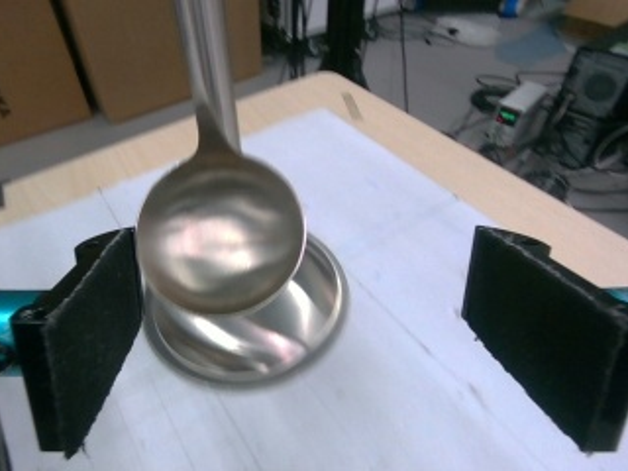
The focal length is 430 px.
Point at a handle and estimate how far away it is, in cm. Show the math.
Pixel: (209, 87)
Endpoints: (191, 78), (228, 72)
Size in pixels = sqrt((228 - 191)^2 + (78 - 72)^2) = 37 px
True size: about 1.7 cm
Distance = focal length * true size / size in pixels = 430 * 1.7 / 37 = 19.8 cm
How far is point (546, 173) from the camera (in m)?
1.350
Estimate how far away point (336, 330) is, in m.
0.282
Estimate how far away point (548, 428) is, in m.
0.233
